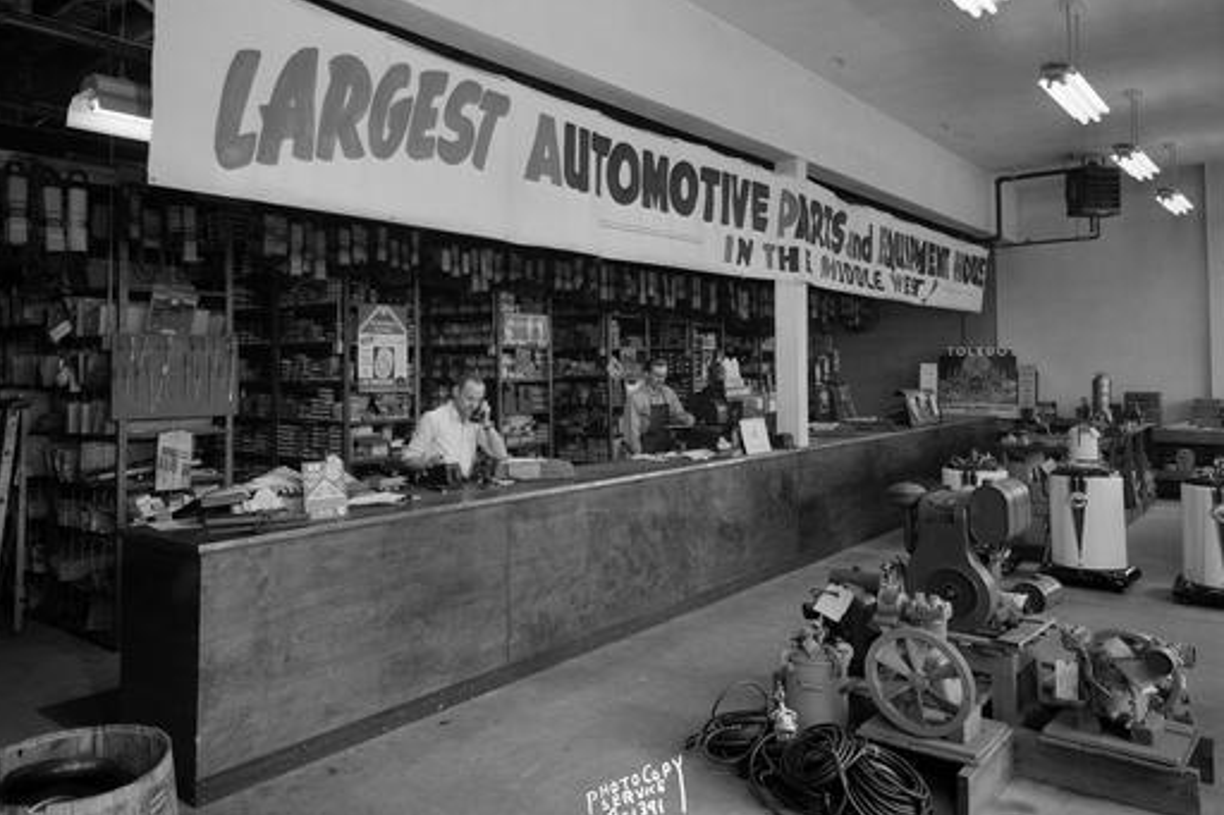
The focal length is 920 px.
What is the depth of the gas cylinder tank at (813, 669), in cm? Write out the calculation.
Opposite edges: (813, 622), (813, 726)
Real size ≈ 39.6 cm
Size in pixels = 726 − 622 = 104 px
Distance = focal length × real size / size in pixels = 920 × 39.6 / 104 = 350.3 cm
